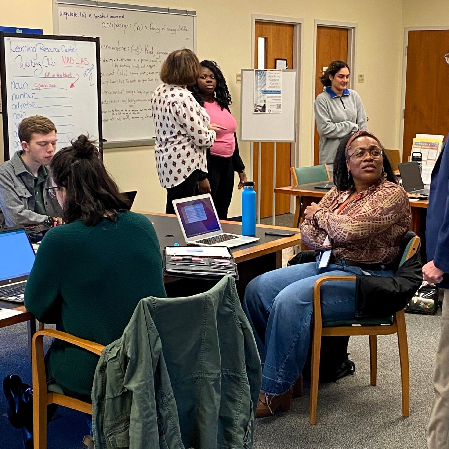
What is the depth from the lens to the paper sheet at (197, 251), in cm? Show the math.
Edge pixels: (164, 251), (230, 253)
Real span parallel to the image plane ≈ 25.4 cm
Span in pixels = sqrt((230 - 164)^2 + (253 - 251)^2) = 66 px
Focal length ≈ 720 px
Depth = focal length * real span / span in pixels = 720 * 25.4 / 66 = 277.1 cm
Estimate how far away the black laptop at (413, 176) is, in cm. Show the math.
Edge pixels: (413, 161), (420, 194)
Real span parallel to the image plane ≈ 21.6 cm
Span in pixels = sqrt((420 - 413)^2 + (194 - 161)^2) = 34 px
Depth = focal length * real span / span in pixels = 720 * 21.6 / 34 = 457.4 cm
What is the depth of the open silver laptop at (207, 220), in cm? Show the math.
Edge pixels: (184, 238), (258, 238)
Real span parallel to the image plane ≈ 31.9 cm
Span in pixels = 258 - 184 = 74 px
Depth = focal length * real span / span in pixels = 720 * 31.9 / 74 = 310.4 cm
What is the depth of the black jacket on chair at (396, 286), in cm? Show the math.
Edge pixels: (355, 314), (421, 257)
Real span parallel to the image plane ≈ 32.9 cm
Span in pixels = sqrt((421 - 355)^2 + (314 - 257)^2) = 87 px
Depth = focal length * real span / span in pixels = 720 * 32.9 / 87 = 272.3 cm
